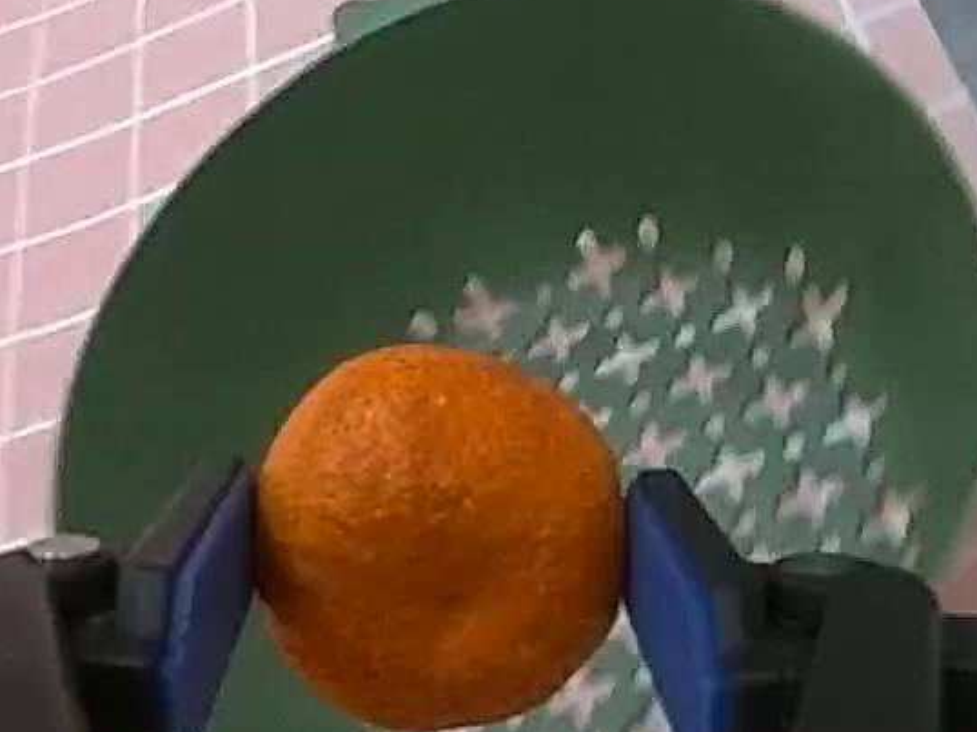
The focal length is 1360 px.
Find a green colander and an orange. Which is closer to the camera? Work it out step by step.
Green colander: pixel (669, 195), depth ≈ 33.6 cm
Orange: pixel (438, 563), depth ≈ 12.1 cm
Comparison: 12.1 < 33.6
Closer to the camera: orange
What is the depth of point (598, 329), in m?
0.34
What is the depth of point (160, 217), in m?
0.31
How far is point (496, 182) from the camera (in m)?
0.34
